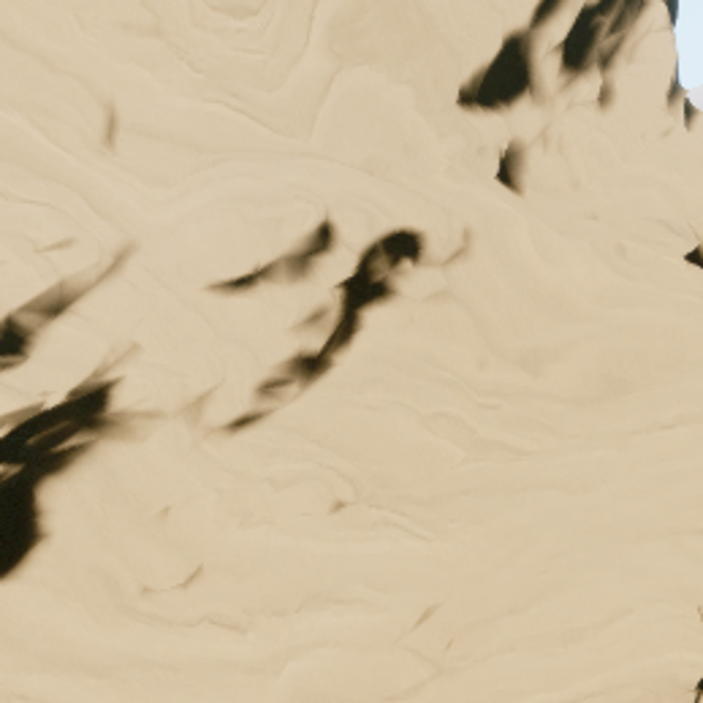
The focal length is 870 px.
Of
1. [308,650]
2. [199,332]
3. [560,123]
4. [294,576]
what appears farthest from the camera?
[560,123]

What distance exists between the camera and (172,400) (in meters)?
23.1

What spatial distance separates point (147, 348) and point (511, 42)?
42.8 ft

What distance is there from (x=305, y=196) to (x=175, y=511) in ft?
28.5

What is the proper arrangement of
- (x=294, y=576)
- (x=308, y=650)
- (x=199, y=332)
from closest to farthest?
1. (x=308, y=650)
2. (x=294, y=576)
3. (x=199, y=332)

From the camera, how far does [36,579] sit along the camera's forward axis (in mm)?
22974

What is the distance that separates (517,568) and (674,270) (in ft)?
34.0

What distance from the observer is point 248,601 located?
22.3 metres

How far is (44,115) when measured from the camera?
84.5ft

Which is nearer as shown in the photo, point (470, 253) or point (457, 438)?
point (457, 438)

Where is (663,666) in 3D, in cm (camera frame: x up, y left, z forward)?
(-671, -662, 1693)

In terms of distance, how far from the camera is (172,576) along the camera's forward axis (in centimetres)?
2307

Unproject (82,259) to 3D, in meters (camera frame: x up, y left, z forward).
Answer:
(1.99, 6.19, 23.37)

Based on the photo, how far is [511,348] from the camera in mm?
24740

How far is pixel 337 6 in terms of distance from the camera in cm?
2535

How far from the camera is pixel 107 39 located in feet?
91.5

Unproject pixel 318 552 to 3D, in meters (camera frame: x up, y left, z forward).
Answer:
(-5.19, 0.74, 22.21)

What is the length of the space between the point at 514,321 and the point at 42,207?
39.8ft

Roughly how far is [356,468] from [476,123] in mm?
10086

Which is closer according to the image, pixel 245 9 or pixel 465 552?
pixel 465 552

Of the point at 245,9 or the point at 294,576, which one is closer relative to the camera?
the point at 294,576

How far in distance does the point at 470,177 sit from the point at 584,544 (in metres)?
10.8

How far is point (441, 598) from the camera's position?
20.4 m
